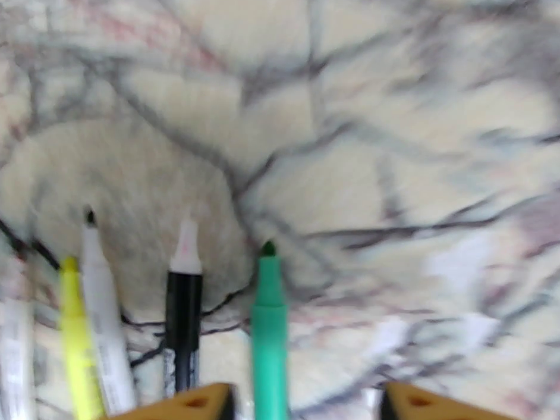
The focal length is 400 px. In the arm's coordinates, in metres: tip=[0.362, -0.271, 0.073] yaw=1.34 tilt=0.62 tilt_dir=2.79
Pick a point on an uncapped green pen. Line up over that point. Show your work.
Uncapped green pen: at (271, 375)
Spot straight below the gripper: (276, 342)
Gap right in the picture ≈ -0.002 m
Gap up in the picture ≈ -0.014 m
Picture right, in the arm's axes = (cos(yaw), sin(yaw)) = (cos(1.34), sin(1.34)) = (0.229, 0.973)
Picture up, in the arm's axes = (-sin(yaw), cos(yaw)) = (-0.973, 0.229)
Move = gap right × picture right + gap up × picture up = -0.002 × (0.229, 0.973) + (-0.014) × (-0.973, 0.229) = (0.013, -0.005) m
Goal = tip + move = (0.362, -0.271) + (0.013, -0.005) = (0.375, -0.276) m
Length of the move = √(0.013² + (-0.005)²) = 0.014 m
Lined up before the move (within 0.02 m)? 0.014 < 0.02, so yes
